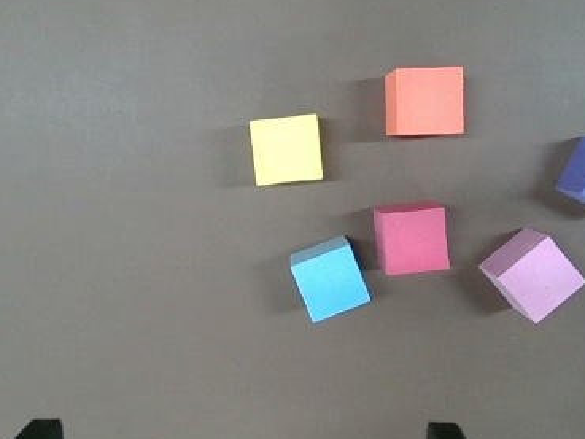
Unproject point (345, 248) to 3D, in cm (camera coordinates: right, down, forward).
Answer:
(5.0, 2.8, 58.1)

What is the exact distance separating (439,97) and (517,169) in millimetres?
135

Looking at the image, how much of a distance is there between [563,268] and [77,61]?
517mm

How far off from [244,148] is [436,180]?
0.200 meters

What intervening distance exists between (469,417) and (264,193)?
33.0 centimetres

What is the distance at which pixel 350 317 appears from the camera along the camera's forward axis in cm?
65.3

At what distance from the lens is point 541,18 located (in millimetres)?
618

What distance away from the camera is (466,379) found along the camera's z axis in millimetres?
663

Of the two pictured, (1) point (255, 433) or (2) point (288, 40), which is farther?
(1) point (255, 433)

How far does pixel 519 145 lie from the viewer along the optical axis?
0.634 meters

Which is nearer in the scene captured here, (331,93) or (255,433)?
(331,93)

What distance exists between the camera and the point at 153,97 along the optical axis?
24.44 inches

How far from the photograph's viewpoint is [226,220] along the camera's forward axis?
63.8cm

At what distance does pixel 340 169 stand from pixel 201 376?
10.45 inches

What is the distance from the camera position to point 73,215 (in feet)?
2.080

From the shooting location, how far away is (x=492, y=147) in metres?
0.634

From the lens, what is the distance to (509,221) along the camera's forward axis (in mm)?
643

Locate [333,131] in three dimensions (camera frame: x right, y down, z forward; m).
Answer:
(0.041, -0.089, 0.628)

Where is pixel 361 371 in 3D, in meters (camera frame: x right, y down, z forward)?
(0.074, 0.163, 0.660)

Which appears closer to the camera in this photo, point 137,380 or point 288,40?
point 288,40

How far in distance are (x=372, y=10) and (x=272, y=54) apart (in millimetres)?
109
